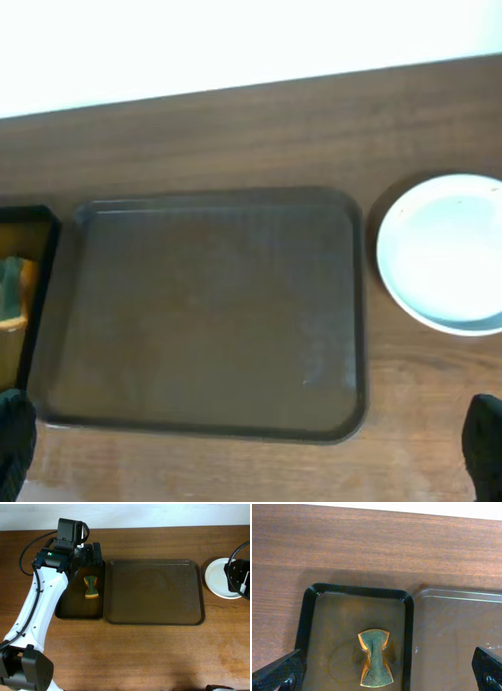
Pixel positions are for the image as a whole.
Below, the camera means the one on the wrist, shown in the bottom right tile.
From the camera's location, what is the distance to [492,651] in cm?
31.4

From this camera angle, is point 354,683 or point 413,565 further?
point 413,565

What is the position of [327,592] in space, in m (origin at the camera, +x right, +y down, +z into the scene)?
(-0.095, -0.011, 0.336)

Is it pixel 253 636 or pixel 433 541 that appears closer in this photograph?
pixel 253 636

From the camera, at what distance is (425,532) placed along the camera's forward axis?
0.379m

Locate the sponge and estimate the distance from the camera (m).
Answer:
[374, 657], 0.282 m

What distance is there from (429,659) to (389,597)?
14.1 cm

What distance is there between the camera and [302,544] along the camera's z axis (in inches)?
14.44

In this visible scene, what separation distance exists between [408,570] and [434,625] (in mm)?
125

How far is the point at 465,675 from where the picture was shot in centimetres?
30.3

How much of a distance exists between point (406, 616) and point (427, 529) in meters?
0.211

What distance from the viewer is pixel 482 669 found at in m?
0.083

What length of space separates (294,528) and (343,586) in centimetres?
18.6

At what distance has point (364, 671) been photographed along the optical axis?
0.282 m

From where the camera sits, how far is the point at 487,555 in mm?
367

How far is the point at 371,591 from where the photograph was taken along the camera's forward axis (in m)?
0.318

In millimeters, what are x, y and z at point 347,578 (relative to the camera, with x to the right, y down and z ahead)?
(-59, -40, 350)

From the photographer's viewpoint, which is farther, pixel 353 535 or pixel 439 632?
pixel 353 535
